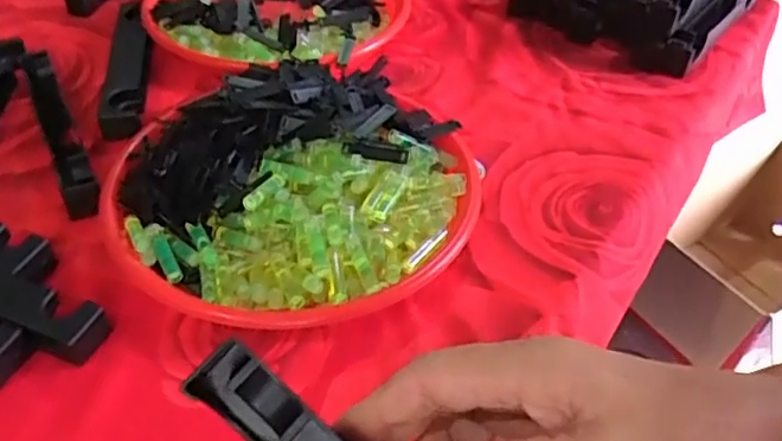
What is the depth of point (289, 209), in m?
0.447
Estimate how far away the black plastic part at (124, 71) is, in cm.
61.7
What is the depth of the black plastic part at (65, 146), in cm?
54.0
